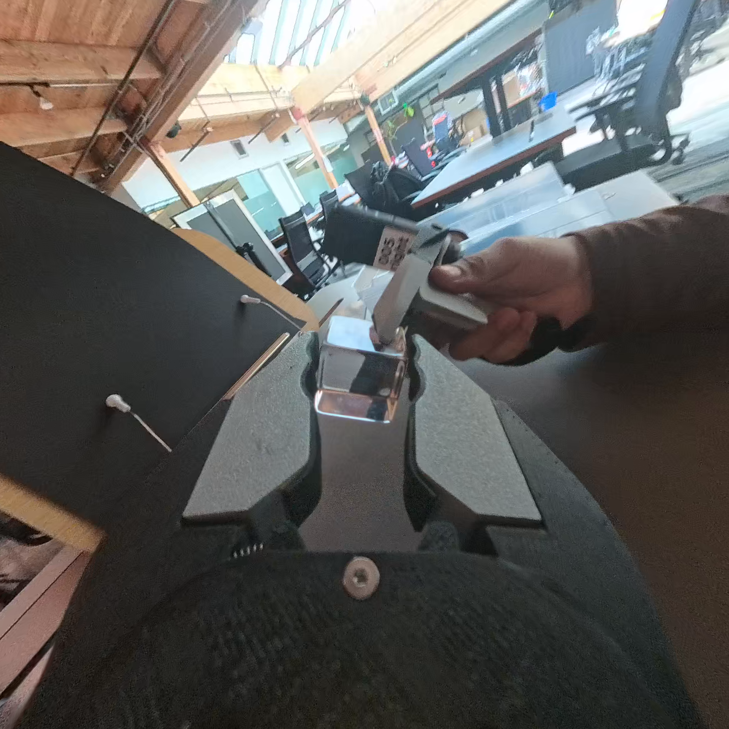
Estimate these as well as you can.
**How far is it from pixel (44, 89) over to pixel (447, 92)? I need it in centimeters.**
480.7 cm.

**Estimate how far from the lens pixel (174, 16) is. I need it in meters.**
3.515 m.

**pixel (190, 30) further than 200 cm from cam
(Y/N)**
Y.

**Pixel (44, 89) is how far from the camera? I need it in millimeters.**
3622 mm.

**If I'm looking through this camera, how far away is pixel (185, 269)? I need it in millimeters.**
374 mm.

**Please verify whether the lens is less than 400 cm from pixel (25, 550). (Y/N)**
Y.

